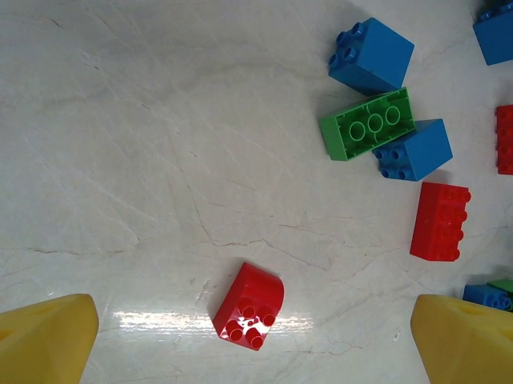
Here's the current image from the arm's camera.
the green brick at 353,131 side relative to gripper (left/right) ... right
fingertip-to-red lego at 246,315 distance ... 11.5 cm
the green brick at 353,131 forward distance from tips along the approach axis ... 14.7 cm
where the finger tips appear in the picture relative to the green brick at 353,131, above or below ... below
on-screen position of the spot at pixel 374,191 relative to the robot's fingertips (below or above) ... above
